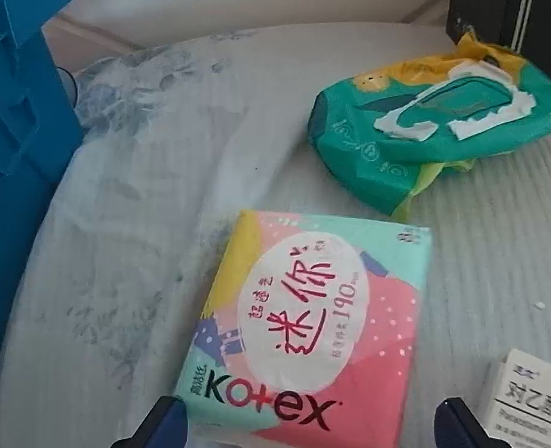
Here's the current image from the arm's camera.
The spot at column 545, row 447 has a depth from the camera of 3.7 inches.
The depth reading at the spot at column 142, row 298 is 7.2 inches.
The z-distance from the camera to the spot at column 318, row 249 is 5.0 inches.
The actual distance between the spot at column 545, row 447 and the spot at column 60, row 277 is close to 10.2 inches.
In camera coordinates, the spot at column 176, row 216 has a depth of 8.3 inches.
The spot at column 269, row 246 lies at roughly 5.2 inches from the camera.
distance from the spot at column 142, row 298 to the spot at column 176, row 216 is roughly 2.1 inches
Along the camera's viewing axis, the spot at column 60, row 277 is 7.8 inches out.
